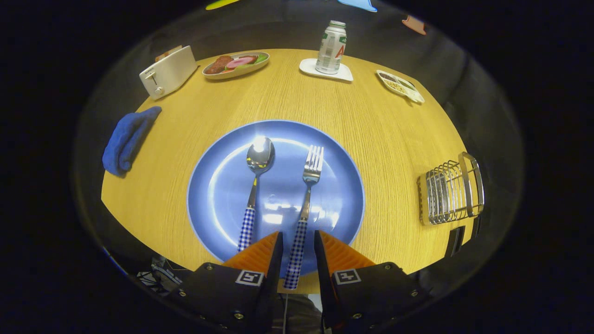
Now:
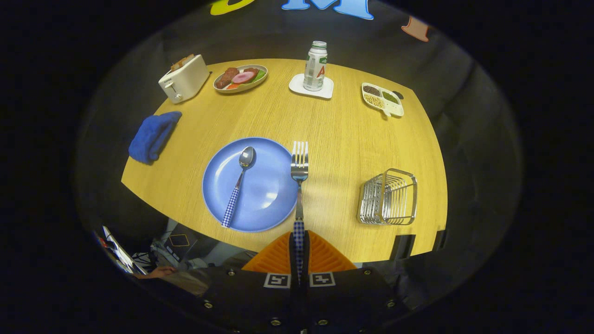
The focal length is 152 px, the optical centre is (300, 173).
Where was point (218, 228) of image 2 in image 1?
hidden
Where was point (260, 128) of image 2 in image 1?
[273, 113]
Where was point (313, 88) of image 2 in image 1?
[330, 71]
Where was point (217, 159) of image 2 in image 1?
[209, 159]
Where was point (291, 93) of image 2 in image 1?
[304, 75]
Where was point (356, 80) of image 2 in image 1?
[368, 67]
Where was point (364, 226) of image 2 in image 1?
[428, 227]
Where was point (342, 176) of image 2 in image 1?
[396, 169]
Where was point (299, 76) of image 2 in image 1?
[308, 60]
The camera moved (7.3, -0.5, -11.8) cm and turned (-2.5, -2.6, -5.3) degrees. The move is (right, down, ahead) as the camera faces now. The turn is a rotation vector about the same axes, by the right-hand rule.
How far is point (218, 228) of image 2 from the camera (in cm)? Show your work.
Match in image 1: hidden, so can't triangulate
Estimated depth ≈ 26.1 cm
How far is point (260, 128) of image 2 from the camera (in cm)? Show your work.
Match in image 1: (273, 113)
Lens distortion: too large to triangulate
Estimated depth ≈ 35.2 cm
